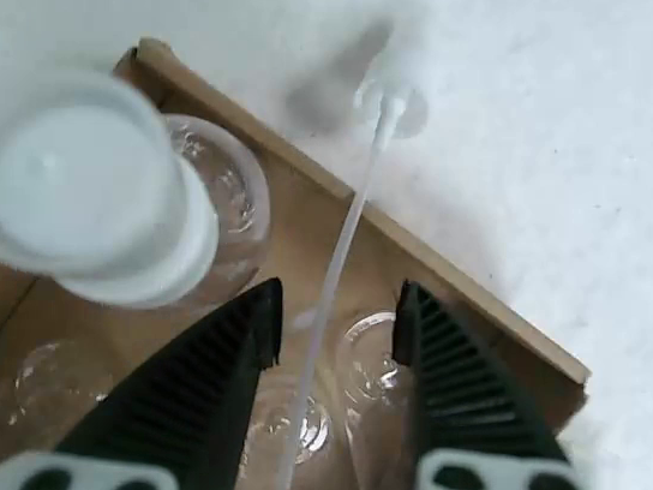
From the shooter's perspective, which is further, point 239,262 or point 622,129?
point 622,129

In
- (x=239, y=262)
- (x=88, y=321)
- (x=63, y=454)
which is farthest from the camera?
(x=88, y=321)

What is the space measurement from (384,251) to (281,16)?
93 mm

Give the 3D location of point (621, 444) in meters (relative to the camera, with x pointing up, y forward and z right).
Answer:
(-0.083, 0.234, 0.122)

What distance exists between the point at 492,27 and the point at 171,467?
18.7 cm

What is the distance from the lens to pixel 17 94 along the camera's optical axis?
18.9 cm

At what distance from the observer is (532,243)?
0.716 ft

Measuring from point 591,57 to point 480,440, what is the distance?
179 mm

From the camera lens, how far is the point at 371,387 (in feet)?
0.68

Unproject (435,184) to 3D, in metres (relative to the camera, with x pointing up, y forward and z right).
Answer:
(0.023, 0.209, 0.041)

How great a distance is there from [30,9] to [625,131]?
0.740 feet

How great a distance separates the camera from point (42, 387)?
0.644 ft

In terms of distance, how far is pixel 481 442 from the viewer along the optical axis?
8.6 cm

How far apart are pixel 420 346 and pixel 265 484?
4.93 inches

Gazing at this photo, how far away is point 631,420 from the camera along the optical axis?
233 millimetres

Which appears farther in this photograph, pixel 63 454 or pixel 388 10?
pixel 388 10

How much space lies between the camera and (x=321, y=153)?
0.662 ft

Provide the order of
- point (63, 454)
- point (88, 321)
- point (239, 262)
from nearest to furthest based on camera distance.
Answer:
1. point (63, 454)
2. point (239, 262)
3. point (88, 321)

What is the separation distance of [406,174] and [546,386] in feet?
0.29

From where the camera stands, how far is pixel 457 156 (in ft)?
0.69

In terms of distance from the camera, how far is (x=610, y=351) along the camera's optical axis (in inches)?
8.98

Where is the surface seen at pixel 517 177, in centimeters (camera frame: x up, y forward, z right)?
(2.6, 21.4, 7.4)

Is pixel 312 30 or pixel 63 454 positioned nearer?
pixel 63 454
